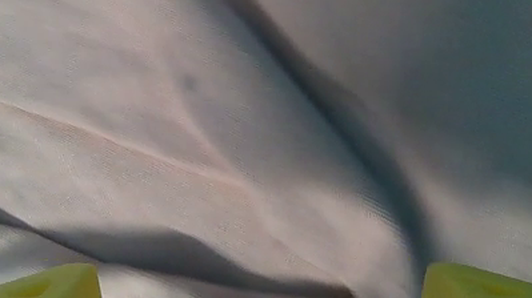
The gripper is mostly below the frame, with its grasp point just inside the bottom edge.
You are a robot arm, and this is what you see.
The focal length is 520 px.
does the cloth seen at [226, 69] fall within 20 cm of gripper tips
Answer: yes
